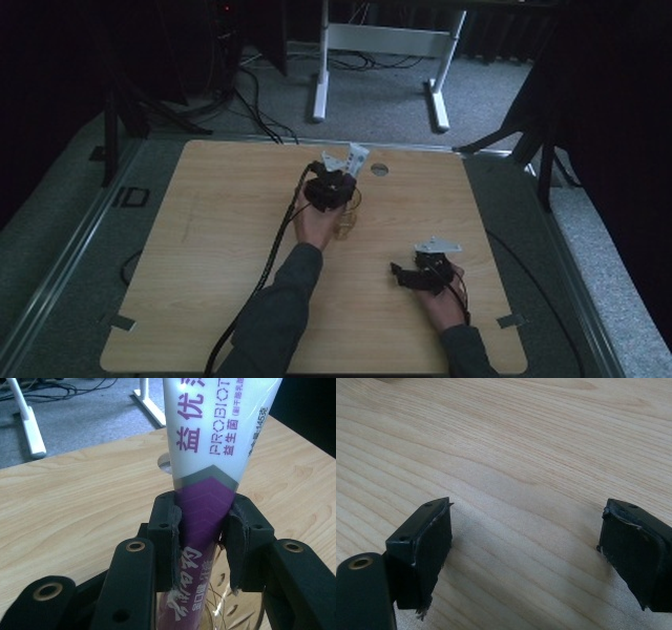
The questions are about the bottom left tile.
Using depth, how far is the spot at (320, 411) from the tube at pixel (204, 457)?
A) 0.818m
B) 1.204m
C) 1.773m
B
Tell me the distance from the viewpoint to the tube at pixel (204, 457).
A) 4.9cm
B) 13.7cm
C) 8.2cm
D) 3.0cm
C
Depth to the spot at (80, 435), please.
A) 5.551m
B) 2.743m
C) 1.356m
C
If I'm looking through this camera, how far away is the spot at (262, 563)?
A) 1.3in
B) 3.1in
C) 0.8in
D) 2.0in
B
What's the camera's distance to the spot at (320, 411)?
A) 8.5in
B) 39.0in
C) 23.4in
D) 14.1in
B
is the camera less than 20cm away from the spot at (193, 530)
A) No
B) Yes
B
